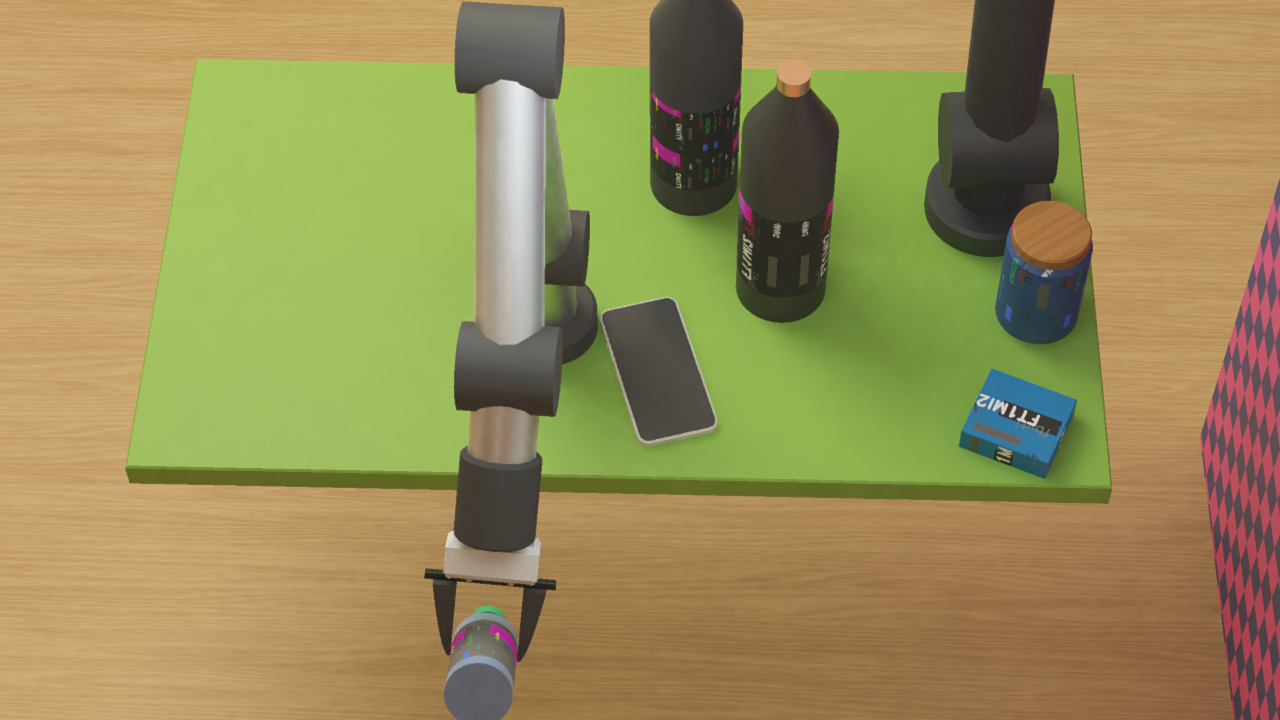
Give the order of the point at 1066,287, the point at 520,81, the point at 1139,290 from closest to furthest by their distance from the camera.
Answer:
1. the point at 520,81
2. the point at 1066,287
3. the point at 1139,290

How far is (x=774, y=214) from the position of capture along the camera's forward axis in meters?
2.334

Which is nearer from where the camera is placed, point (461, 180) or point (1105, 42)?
point (461, 180)

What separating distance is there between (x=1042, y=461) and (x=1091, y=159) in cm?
121.7

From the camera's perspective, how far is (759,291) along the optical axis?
2.436 m

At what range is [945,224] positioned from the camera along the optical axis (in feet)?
8.192

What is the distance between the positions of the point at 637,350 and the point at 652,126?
222 millimetres

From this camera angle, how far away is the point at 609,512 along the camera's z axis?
10.333ft

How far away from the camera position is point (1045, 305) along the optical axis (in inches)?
94.17

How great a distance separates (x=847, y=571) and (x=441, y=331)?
825 mm

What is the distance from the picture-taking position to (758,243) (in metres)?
2.379

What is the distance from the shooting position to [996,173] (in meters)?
2.425

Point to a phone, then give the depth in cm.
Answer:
(658,372), 242.3 cm

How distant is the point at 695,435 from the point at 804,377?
12.5 centimetres

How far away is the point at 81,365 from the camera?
10.776 ft

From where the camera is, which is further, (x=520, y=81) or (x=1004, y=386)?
(x=1004, y=386)

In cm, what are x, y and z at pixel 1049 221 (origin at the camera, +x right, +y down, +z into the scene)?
(38.0, -12.9, 237.0)

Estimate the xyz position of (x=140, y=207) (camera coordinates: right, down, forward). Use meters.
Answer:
(-0.673, -0.205, 3.436)
